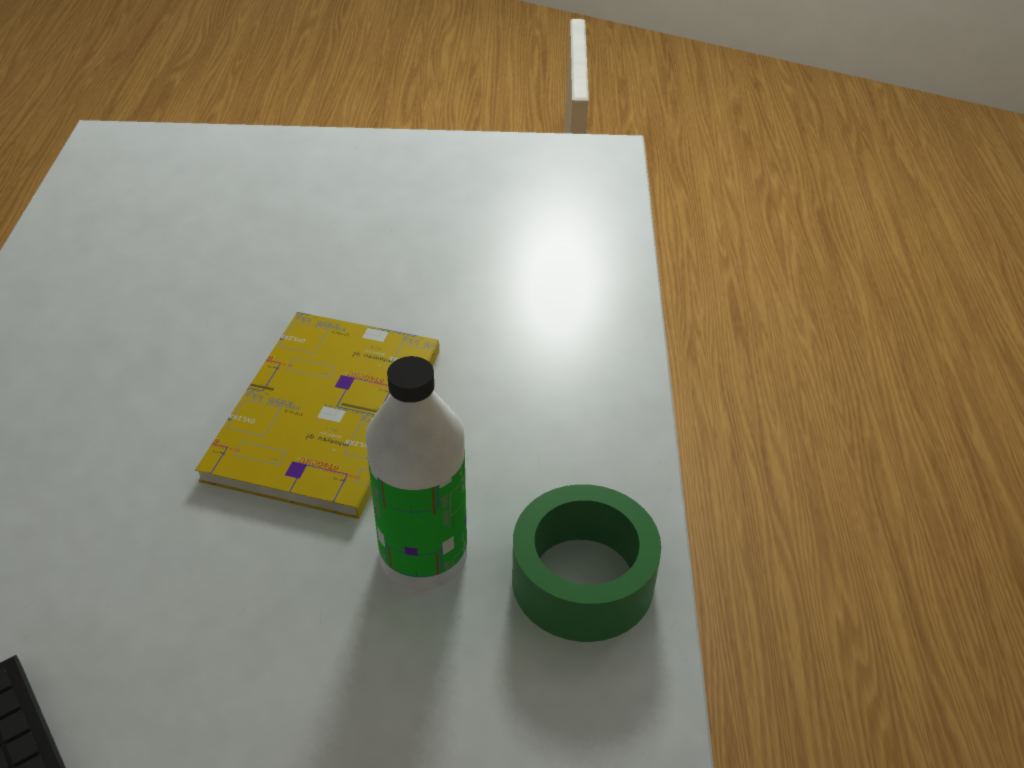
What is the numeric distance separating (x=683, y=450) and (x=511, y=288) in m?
0.82

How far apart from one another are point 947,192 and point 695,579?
1.24 m

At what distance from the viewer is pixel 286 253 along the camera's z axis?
108.8 cm

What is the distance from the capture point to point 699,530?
1.67 meters

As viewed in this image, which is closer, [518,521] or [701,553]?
[518,521]

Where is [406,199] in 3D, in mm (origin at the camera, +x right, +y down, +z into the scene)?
(-114, -200, 1159)

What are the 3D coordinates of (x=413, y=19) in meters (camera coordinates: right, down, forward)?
(-0.268, -0.990, 2.908)

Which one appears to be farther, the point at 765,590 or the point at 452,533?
the point at 765,590

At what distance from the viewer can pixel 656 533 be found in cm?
77.9

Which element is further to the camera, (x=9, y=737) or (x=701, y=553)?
(x=701, y=553)

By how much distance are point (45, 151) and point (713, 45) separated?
1.68 meters

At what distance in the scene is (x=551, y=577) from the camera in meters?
0.75

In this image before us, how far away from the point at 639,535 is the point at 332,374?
32.2 centimetres

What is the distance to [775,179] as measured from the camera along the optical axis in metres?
2.38

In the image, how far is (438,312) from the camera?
102.6cm

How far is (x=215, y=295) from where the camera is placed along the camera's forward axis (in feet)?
3.41

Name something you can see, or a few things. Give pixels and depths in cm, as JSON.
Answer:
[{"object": "book", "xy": [311, 415], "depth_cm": 90.5}]

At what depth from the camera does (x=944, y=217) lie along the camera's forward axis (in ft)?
7.49
